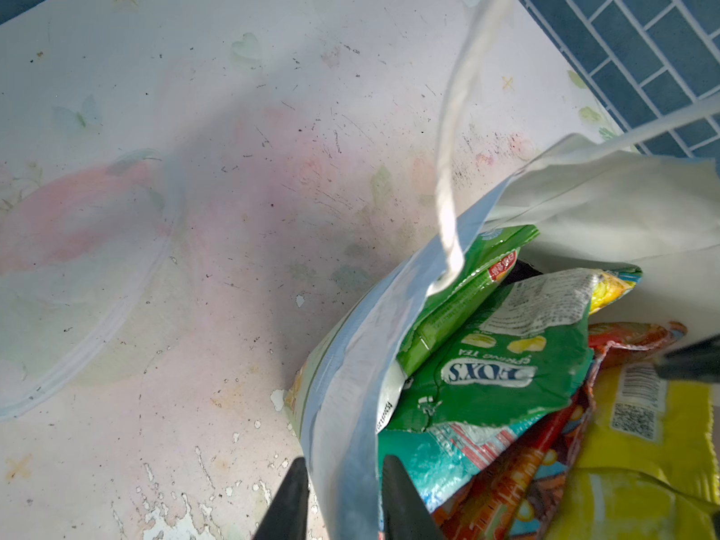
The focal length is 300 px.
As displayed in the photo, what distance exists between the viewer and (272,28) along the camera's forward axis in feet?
1.232

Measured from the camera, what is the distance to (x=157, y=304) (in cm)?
29.2

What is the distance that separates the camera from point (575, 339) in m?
0.164

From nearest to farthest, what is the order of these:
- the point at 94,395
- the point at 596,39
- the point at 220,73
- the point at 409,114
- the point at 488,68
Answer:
the point at 94,395 → the point at 220,73 → the point at 409,114 → the point at 488,68 → the point at 596,39

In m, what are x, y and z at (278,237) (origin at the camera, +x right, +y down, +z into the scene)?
(-0.092, -0.032, 0.333)

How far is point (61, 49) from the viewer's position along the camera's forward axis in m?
0.313

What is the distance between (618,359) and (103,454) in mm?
425

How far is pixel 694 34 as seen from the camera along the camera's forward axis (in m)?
0.458

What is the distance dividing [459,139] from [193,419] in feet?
1.446

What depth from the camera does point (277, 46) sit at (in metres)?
0.373

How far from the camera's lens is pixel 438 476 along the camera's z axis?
6.03 inches

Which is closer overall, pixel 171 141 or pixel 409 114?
pixel 171 141

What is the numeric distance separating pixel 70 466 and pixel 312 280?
27.4 cm

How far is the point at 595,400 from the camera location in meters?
0.189

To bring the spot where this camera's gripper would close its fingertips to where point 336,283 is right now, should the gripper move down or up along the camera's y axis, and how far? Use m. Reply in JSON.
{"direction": "up", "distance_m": 0.041}

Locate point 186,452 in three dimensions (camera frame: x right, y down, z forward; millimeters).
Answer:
(-169, 166, 277)

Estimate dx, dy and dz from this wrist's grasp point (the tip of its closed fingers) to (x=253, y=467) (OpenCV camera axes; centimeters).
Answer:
(-10.3, 13.0, 19.7)

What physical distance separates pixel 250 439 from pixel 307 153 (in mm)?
298

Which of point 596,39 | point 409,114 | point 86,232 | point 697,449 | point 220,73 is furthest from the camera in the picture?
point 596,39

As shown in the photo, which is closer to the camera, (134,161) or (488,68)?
(134,161)

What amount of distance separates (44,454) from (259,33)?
46.4 centimetres

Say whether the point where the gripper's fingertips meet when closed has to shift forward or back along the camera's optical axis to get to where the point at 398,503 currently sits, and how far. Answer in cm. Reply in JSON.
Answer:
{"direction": "back", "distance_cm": 2.2}

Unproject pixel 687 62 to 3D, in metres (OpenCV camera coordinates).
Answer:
(0.465, -0.276, 0.478)

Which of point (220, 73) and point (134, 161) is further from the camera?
point (220, 73)

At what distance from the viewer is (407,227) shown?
0.374 m

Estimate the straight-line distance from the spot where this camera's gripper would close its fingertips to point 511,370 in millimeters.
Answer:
113

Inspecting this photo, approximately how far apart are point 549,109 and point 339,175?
0.338 m
